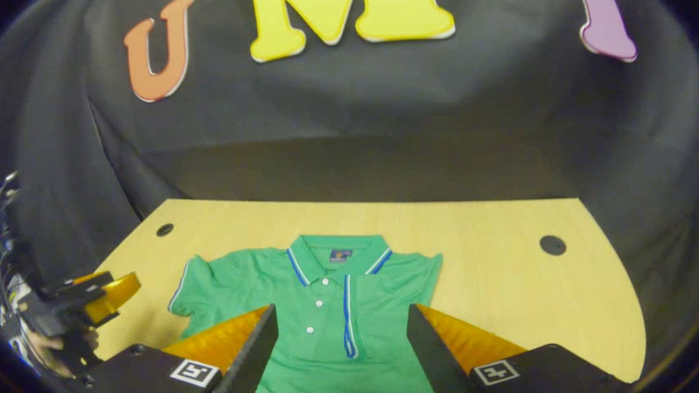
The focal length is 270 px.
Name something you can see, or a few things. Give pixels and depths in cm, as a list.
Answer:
- pale wooden bench (513,279): 32.3 cm

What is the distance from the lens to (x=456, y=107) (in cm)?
37.2

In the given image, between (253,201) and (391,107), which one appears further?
(253,201)

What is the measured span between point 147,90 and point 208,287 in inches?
21.63

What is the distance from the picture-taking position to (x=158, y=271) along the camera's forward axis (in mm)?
417

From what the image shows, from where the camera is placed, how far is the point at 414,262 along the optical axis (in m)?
0.389

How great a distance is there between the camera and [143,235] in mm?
536

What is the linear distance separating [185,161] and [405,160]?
1.708ft

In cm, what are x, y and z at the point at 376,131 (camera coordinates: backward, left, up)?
(-43.1, -4.5, 12.4)

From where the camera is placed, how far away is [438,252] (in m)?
0.405

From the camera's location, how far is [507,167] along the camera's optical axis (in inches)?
16.78

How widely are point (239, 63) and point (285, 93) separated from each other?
11.9 centimetres

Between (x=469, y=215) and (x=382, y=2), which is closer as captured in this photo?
(x=382, y=2)

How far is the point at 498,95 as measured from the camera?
33.9 centimetres

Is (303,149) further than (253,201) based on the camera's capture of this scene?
No

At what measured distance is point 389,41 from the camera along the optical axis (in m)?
0.330

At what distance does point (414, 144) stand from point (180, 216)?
23.77 inches

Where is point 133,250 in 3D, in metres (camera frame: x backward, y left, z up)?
(-0.483, 0.539, -0.153)
